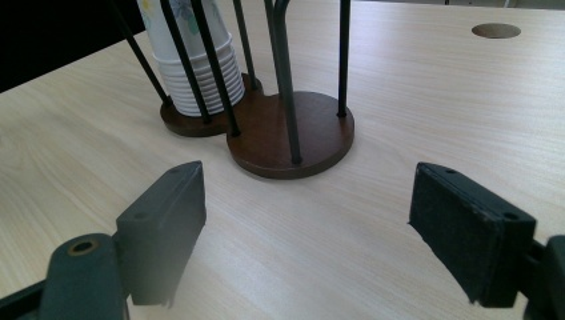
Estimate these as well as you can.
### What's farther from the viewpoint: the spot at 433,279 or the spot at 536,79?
the spot at 536,79

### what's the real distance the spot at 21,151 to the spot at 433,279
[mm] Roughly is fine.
about 382 mm

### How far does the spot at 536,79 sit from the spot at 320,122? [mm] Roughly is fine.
about 204 mm

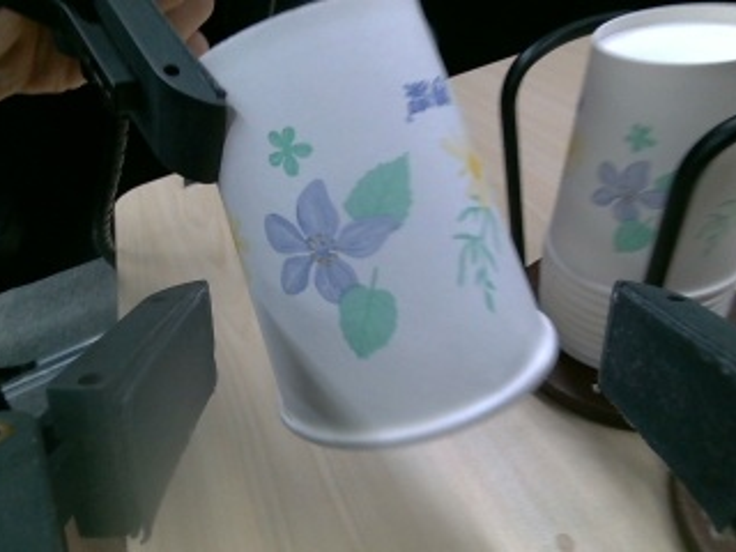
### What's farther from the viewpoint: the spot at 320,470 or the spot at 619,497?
the spot at 320,470

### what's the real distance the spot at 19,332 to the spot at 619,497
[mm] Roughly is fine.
about 1591 mm

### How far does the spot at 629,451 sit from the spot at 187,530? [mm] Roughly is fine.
about 177 mm

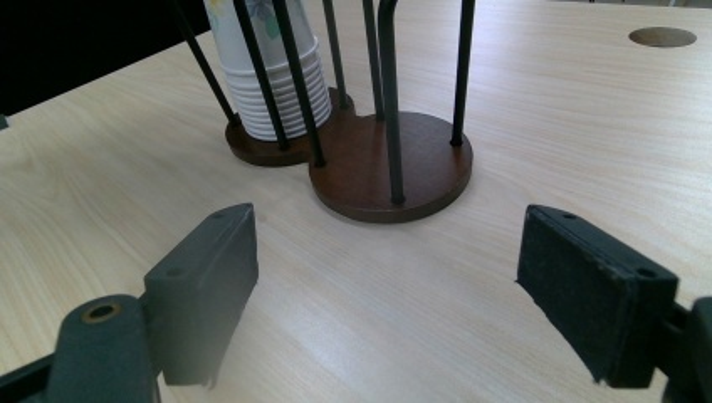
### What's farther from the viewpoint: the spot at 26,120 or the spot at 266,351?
the spot at 26,120

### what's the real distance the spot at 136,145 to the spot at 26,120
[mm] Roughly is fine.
about 194 mm

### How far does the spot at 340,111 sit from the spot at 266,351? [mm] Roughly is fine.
about 191 mm

